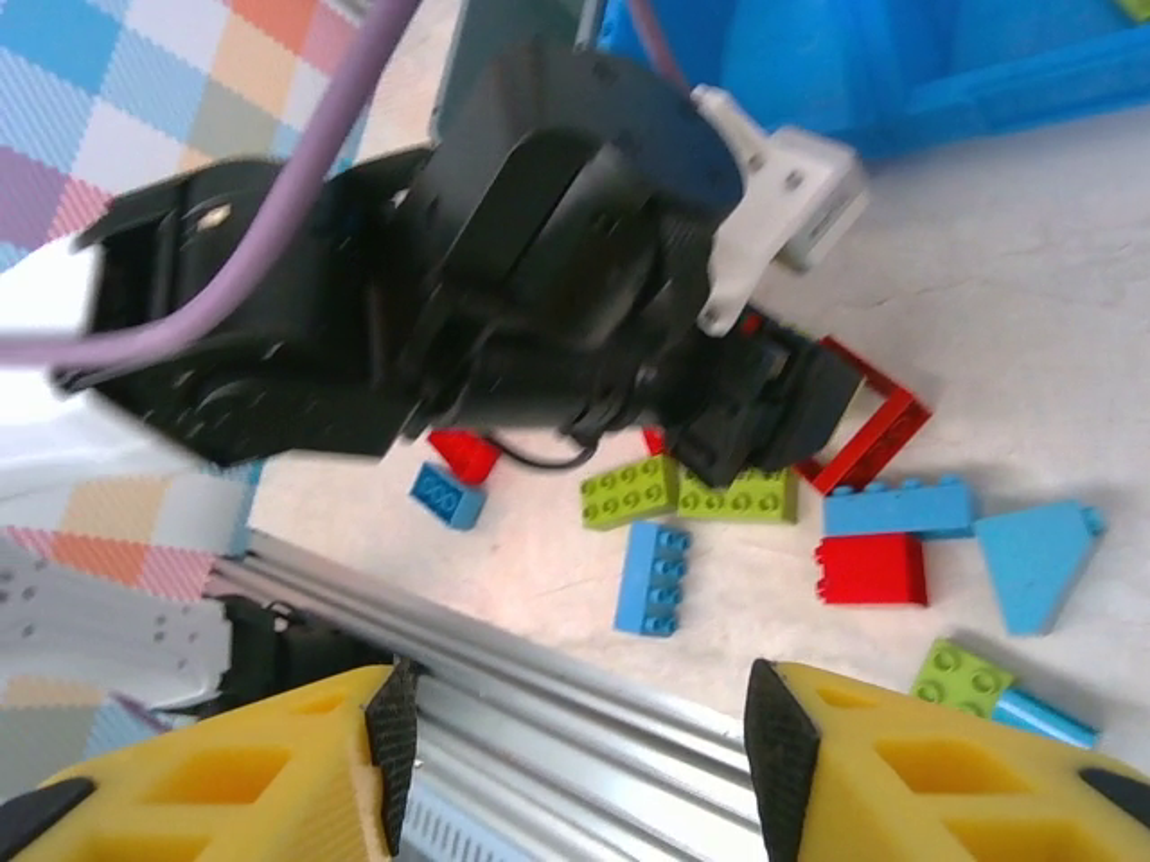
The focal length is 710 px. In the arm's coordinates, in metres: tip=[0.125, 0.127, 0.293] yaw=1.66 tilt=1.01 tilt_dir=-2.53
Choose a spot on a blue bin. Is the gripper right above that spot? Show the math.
Blue bin: at (888, 76)
Where the gripper would land: (981, 697)
Offset right in the image ≈ 0.025 m (as if seen from straight overhead; perspective puts the point's pixel left of the landing spot)
Offset up in the image ≈ 0.276 m
Image right, in the arm's axes = (cos(yaw), sin(yaw)) = (cos(1.66), sin(1.66)) = (-0.089, 0.996)
Image up, in the arm's axes = (-sin(yaw), cos(yaw)) = (-0.996, -0.089)
Move = offset right × image right + offset up × image up = 0.025 × (-0.089, 0.996) + 0.276 × (-0.996, -0.089) = (-0.277, 0.000) m
Target = tip + move = (0.125, 0.127) + (-0.277, 0.000) = (-0.152, 0.127) m
Length of the move = √((-0.277)² + 0.000²) = 0.277 m
Lined up (within 0.02 m)? 0.277 ≥ 0.02, so no
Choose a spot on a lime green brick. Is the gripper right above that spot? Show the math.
Lime green brick: at (624, 494)
Where the gripper would land: (981, 697)
Offset right in the image ≈ -0.173 m
Offset up in the image ≈ 0.119 m
Image right, in the arm's axes = (cos(yaw), sin(yaw)) = (cos(1.66), sin(1.66)) = (-0.089, 0.996)
Image up, in the arm's axes = (-sin(yaw), cos(yaw)) = (-0.996, -0.089)
Move = offset right × image right + offset up × image up = -0.173 × (-0.089, 0.996) + 0.119 × (-0.996, -0.089) = (-0.103, -0.183) m
Target = tip + move = (0.125, 0.127) + (-0.103, -0.183) = (0.022, -0.056) m
Length of the move = √((-0.103)² + (-0.183)²) = 0.210 m
Lined up (within 0.02 m)? 0.210 ≥ 0.02, so no
